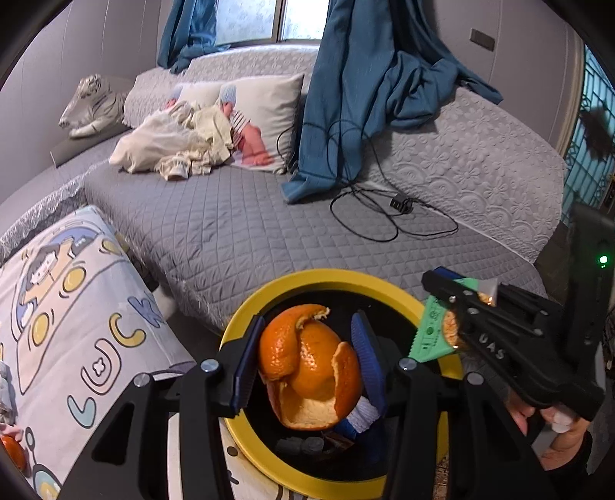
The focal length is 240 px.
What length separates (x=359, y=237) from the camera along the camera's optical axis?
1.785ft

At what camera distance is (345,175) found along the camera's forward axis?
29.19 inches

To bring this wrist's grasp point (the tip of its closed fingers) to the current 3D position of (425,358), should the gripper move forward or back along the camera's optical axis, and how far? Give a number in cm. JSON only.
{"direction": "forward", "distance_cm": 2.3}

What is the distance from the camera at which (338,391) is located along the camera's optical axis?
87 millimetres

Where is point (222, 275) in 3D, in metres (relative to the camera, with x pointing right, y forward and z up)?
(-0.167, 0.438, -0.026)

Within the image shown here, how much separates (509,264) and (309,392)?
2.707 ft

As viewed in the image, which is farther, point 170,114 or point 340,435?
point 170,114

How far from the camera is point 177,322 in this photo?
2.078ft

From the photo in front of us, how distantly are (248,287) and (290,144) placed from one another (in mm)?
536

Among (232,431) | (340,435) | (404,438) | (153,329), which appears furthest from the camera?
(340,435)

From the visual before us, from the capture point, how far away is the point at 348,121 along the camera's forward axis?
0.660m

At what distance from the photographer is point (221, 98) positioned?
73.1 cm

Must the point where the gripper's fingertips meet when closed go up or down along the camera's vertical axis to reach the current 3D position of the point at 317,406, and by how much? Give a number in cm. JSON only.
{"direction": "down", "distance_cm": 2.8}

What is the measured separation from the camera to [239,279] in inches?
16.89

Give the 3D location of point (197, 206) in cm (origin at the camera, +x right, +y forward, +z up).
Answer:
(-28.5, 55.2, 14.2)

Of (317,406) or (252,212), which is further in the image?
(252,212)

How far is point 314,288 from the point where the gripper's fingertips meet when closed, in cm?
16.3

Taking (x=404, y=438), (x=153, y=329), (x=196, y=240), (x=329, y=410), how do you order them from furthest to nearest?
(x=196, y=240), (x=153, y=329), (x=329, y=410), (x=404, y=438)

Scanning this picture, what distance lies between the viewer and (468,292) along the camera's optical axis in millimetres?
137

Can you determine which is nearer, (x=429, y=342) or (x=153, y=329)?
(x=429, y=342)

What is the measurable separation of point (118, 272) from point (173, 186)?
0.464 m

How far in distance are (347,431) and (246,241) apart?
1.375ft

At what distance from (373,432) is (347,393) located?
32.9 cm

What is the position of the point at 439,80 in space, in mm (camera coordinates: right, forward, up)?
(439, 522, 607)

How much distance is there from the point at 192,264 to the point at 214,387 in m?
0.445

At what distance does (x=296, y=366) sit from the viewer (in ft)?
0.296

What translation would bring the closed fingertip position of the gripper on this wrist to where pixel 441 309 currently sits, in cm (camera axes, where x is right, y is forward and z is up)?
(10.7, 3.4, -0.3)
